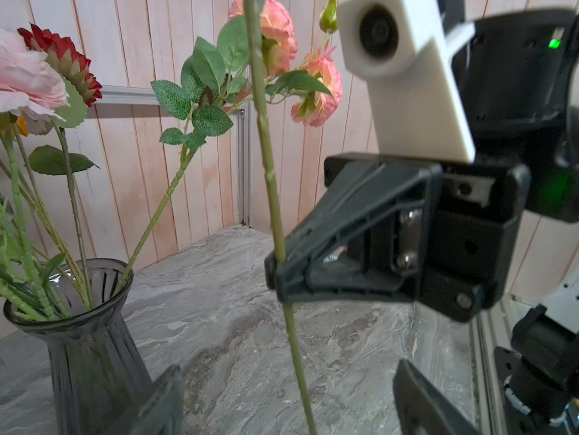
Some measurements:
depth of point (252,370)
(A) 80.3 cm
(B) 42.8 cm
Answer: (B)
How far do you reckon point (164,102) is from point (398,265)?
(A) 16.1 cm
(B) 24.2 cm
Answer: (B)
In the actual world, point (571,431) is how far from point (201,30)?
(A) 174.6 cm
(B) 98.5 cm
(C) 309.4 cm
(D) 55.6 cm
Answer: (B)
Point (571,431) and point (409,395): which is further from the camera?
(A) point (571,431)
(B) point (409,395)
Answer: (A)
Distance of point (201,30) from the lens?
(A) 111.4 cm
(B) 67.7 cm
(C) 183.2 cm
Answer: (B)
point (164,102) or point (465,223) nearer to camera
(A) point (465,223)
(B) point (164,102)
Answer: (A)
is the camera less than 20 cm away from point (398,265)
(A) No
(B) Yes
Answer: (B)
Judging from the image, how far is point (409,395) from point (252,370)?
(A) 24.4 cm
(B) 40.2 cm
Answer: (B)
